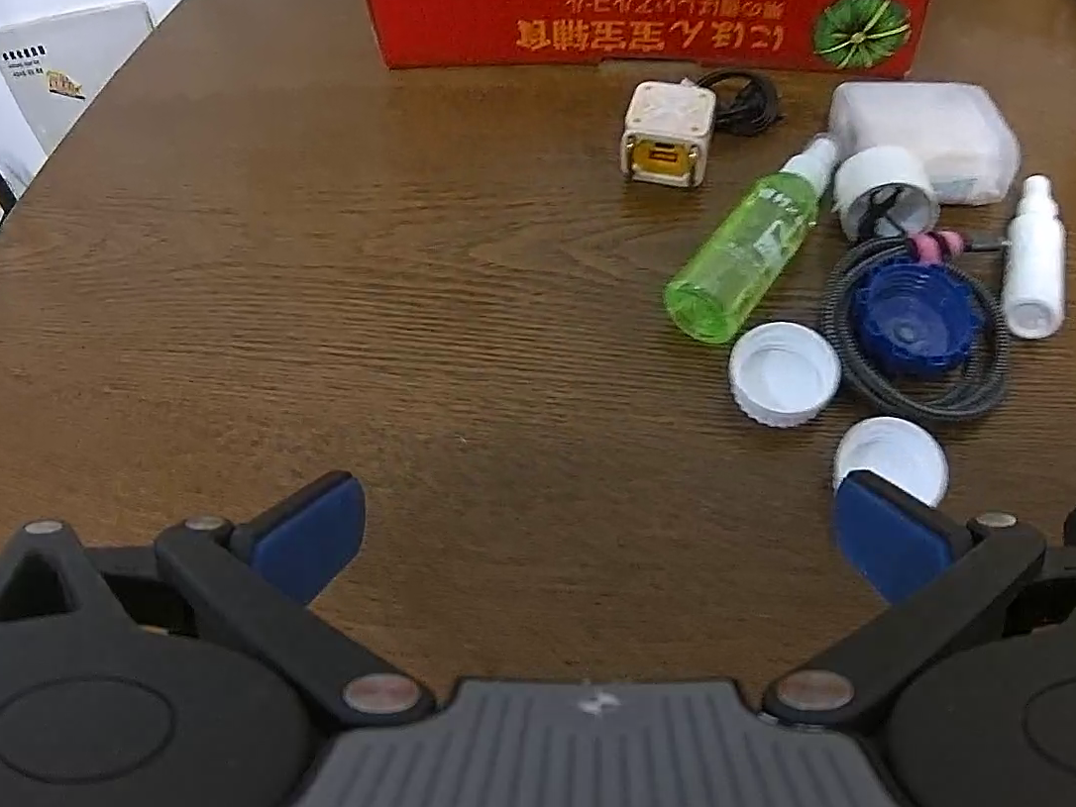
[request] Which side, right or left, should the arm veer to deliberately nudge the green bottle located at [717, 289]?
[reply] Right
[request] With x increasing rightward, is the step dx from the green bottle located at [717, 289] to the image centre positive?
[reply] No
